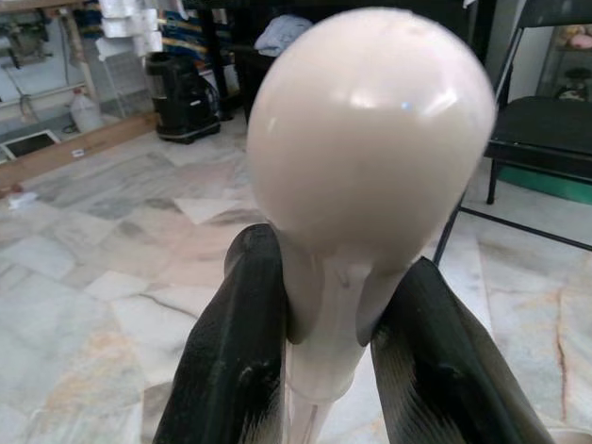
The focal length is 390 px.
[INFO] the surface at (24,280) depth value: 120.5 centimeters
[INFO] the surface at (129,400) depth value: 84.6 centimeters
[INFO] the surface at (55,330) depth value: 102.4 centimeters
